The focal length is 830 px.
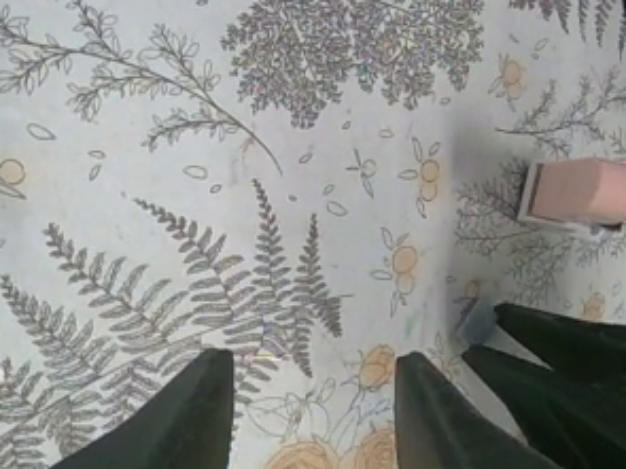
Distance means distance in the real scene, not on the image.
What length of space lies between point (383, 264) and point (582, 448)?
0.107 m

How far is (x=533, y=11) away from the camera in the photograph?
1.163 ft

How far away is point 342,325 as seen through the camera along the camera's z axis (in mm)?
315

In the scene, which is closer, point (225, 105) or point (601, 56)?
point (225, 105)

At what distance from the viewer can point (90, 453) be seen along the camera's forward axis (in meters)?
0.095

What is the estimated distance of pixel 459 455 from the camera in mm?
92

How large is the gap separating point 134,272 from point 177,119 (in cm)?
5.0

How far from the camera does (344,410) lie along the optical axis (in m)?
0.322

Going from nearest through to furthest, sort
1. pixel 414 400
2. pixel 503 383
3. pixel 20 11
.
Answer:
pixel 414 400 → pixel 20 11 → pixel 503 383

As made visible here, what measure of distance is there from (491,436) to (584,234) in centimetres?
31.0

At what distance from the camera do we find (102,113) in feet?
0.819

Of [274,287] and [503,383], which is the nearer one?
[274,287]

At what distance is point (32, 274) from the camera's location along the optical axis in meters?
0.243

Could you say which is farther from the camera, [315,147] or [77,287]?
[315,147]

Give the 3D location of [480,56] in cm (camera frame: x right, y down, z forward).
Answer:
(6.9, -7.3, 33.9)

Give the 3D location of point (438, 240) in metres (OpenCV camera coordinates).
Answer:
(0.052, 0.003, 0.339)

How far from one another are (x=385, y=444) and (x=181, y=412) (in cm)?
24.3

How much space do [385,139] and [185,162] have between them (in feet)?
0.277

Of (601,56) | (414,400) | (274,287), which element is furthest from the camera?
(601,56)

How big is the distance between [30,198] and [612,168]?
0.195 m

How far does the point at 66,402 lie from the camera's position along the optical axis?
0.836ft

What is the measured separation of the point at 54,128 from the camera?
241mm

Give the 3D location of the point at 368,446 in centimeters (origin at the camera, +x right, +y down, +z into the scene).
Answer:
(2.2, 8.6, 33.2)
